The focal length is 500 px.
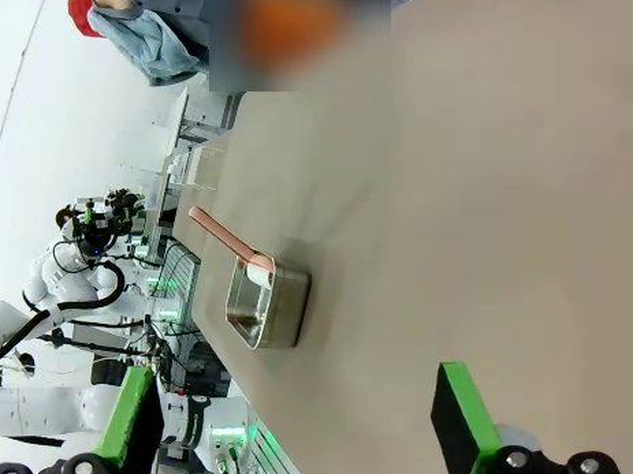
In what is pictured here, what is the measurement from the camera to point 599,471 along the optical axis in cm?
8.4

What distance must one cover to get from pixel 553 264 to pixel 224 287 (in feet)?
2.56

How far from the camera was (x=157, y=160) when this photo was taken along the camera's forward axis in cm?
437.5

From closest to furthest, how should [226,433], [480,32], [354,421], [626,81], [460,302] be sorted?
[626,81], [460,302], [480,32], [354,421], [226,433]

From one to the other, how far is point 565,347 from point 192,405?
946 millimetres

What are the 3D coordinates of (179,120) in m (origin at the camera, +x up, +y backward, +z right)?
(1.016, -4.148, -1.187)

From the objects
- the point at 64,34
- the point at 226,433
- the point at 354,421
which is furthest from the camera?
the point at 64,34

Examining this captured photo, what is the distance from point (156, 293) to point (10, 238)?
2.04 meters

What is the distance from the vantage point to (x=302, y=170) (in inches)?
29.79

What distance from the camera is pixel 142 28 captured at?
184.2 centimetres

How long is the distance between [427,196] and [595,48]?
21.1 centimetres

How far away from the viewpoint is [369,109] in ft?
1.99

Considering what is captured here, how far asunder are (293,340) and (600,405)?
0.44 m

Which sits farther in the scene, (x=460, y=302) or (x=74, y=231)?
(x=74, y=231)

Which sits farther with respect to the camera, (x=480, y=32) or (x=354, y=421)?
(x=354, y=421)

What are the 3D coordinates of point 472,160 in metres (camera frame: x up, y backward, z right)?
(0.067, -0.418, 0.136)

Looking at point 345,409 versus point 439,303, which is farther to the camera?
point 345,409

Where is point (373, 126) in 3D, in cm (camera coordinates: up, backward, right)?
(13.4, -58.8, 6.9)

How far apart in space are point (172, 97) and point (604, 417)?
4.58m

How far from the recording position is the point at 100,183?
13.687 feet

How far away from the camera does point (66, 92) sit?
12.785 ft

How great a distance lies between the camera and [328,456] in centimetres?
51.1

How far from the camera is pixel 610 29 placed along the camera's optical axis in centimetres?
29.6
